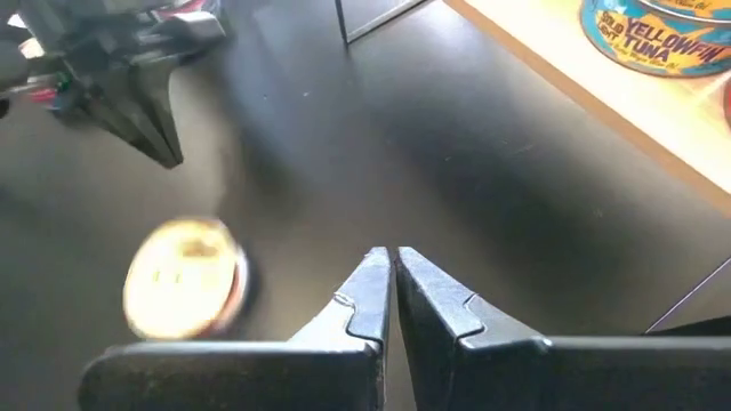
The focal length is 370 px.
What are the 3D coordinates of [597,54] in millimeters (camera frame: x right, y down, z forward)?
(121, -78, 190)

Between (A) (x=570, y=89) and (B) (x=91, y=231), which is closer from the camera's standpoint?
(A) (x=570, y=89)

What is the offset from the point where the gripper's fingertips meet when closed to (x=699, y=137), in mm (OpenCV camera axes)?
(137, -48, 53)

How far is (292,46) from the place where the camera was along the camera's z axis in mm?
435

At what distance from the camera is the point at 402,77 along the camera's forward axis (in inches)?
15.57

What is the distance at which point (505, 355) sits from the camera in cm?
4.6

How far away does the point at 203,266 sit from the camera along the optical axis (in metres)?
0.302

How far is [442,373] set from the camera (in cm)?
6.7

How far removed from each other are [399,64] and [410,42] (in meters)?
0.035

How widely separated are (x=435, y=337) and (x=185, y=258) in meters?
0.285

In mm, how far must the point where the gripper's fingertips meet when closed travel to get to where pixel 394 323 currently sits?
188

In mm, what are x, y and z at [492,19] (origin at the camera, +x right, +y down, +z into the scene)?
(73, -106, 211)

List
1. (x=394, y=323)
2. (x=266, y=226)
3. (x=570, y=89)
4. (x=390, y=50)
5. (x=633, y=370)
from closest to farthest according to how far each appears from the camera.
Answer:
(x=633, y=370), (x=570, y=89), (x=394, y=323), (x=266, y=226), (x=390, y=50)

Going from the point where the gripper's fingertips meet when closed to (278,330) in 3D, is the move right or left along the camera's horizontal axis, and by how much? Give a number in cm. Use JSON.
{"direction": "left", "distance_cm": 7.8}

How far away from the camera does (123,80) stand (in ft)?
0.822

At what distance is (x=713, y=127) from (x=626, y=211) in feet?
0.511

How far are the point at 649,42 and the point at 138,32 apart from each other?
0.310 metres

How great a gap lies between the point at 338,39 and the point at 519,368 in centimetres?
44.7

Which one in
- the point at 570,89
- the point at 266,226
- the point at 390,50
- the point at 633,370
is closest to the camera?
the point at 633,370

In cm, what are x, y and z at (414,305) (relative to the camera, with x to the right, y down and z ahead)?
(1.1, 2.2, 8.3)

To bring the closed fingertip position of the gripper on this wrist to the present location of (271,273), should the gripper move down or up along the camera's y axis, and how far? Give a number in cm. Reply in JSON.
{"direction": "down", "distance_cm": 3.9}

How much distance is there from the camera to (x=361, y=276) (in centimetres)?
8.3

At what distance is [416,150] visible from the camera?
352 mm

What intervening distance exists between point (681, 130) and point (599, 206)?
6.10 inches

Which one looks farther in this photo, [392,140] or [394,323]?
[392,140]

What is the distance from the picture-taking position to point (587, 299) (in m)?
0.274
